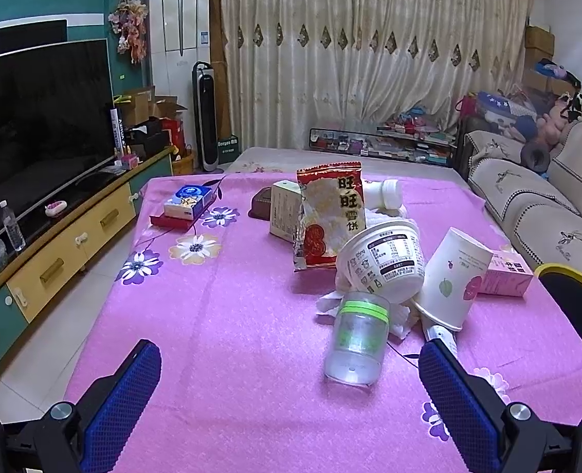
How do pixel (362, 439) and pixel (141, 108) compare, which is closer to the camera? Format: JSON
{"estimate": "pixel (362, 439)"}
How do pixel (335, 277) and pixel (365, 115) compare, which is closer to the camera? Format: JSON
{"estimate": "pixel (335, 277)"}
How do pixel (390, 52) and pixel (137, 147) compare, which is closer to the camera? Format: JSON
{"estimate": "pixel (137, 147)"}
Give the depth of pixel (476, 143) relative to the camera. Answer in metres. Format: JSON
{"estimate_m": 2.0}
